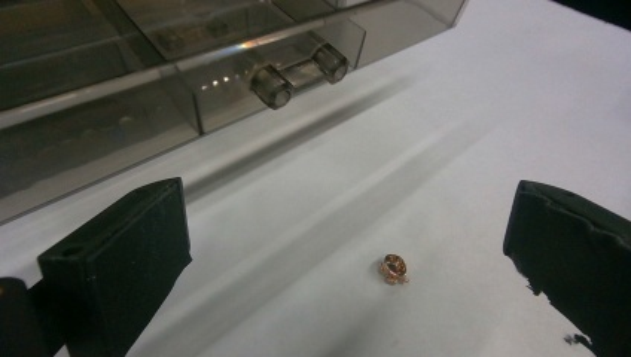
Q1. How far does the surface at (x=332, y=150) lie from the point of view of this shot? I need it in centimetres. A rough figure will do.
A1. 20

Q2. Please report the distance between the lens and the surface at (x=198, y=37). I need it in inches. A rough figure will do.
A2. 6

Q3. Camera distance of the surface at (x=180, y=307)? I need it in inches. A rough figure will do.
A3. 5

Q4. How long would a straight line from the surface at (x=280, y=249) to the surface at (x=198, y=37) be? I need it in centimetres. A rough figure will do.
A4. 11

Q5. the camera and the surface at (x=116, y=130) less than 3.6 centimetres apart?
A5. No

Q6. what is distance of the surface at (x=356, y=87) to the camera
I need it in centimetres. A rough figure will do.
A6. 24

